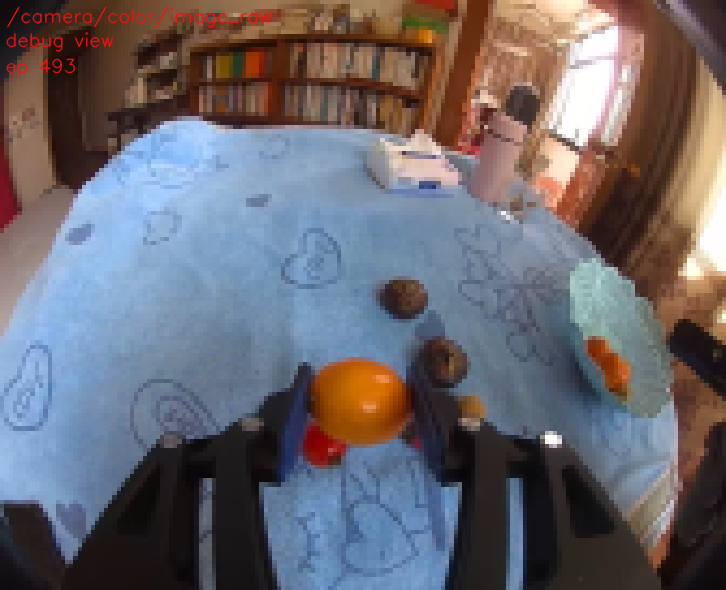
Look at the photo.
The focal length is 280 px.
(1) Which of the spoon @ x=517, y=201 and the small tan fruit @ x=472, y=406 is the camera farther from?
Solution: The spoon.
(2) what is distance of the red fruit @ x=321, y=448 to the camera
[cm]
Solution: 14.0 centimetres.
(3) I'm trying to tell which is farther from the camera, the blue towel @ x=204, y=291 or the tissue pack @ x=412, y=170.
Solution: The tissue pack.
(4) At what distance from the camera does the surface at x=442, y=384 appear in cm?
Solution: 19.0 centimetres.
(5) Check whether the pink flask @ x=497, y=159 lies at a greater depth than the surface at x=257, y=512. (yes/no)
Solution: Yes.
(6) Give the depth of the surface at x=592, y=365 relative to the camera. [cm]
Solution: 18.0 centimetres.
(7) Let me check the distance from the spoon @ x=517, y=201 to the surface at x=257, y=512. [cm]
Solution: 50.8 centimetres.
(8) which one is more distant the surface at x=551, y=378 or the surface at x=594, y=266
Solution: The surface at x=594, y=266.
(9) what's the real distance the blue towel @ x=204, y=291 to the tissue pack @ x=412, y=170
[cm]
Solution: 30.9 centimetres.
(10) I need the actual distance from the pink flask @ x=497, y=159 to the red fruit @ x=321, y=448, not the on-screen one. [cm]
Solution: 46.1 centimetres.
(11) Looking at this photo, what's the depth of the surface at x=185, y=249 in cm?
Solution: 24.0 centimetres.
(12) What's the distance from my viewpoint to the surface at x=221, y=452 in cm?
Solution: 6.2 centimetres.
